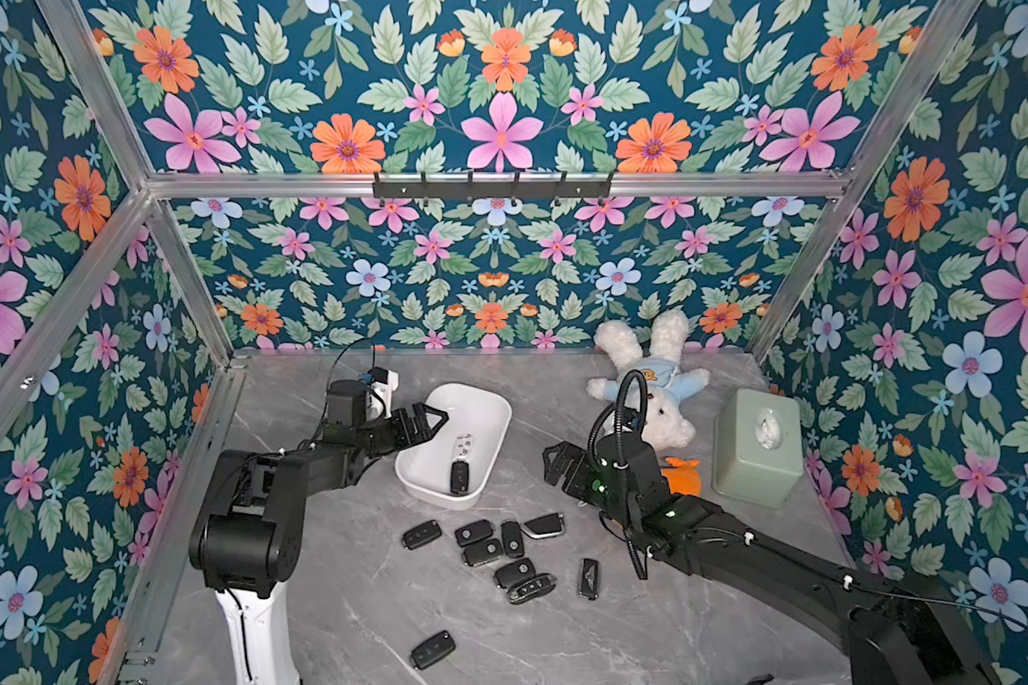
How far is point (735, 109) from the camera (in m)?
0.865
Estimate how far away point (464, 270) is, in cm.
110.9
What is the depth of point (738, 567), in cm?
55.0
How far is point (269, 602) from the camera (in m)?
0.567
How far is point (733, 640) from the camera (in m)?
0.847
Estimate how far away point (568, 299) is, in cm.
116.3
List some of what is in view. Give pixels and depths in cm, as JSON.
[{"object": "black car key", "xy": [414, 537], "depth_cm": 94.1}, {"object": "black car key front isolated", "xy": [437, 648], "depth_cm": 82.7}, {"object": "green tissue box", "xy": [758, 448], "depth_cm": 96.2}, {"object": "black key with chrome trim", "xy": [530, 590], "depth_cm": 87.5}, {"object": "black car key", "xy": [480, 529], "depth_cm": 95.1}, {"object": "black car key", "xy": [510, 574], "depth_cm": 90.5}]
